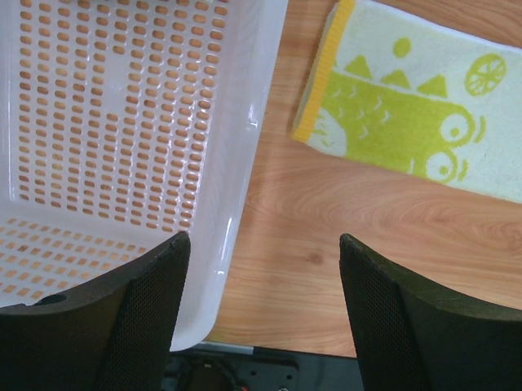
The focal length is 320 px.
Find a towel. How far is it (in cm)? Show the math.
Location: (412, 95)
Edge pixels: (405, 172), (443, 27)
Span in the image = √((443 − 405)² + (172 − 27)²) = 150 px
Real span ≈ 12.3 cm
Depth = focal length × real span ÷ span in the image = 320 × 12.3 ÷ 150 = 26.2 cm
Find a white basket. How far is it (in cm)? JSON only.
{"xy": [133, 101], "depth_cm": 27.5}
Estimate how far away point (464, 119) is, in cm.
27.6
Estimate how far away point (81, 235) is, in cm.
29.5
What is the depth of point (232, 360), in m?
0.353
